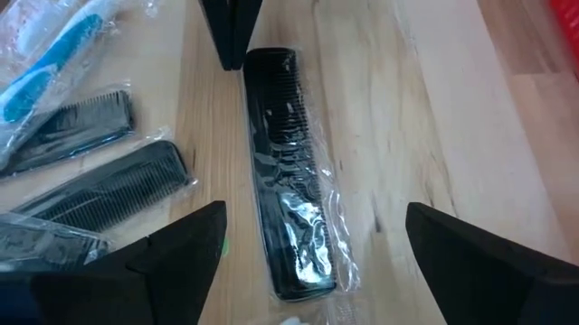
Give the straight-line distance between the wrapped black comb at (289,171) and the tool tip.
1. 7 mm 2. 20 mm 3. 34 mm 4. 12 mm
3
